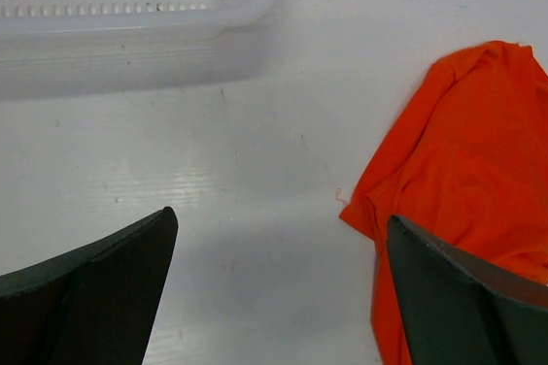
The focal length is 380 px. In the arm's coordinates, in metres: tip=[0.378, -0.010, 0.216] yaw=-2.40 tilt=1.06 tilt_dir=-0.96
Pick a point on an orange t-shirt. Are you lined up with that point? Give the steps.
Orange t-shirt: at (478, 161)
Spot straight below the gripper: (239, 230)
Error right in the image ≈ 0.237 m
Error up in the image ≈ 0.073 m
Image right, in the arm's axes = (cos(yaw), sin(yaw)) = (cos(-2.40), sin(-2.40)) = (-0.737, -0.675)
Image up, in the arm's axes = (-sin(yaw), cos(yaw)) = (0.675, -0.737)
Move = error right × image right + error up × image up = 0.237 × (-0.737, -0.675) + 0.073 × (0.675, -0.737) = (-0.125, -0.214) m
Goal = tip + move = (0.378, -0.010) + (-0.125, -0.214) = (0.253, -0.224) m
Distance to move = √((-0.125)² + (-0.214)²) = 0.248 m
Lined up (within 0.02 m)? 0.248 ≥ 0.02, so no
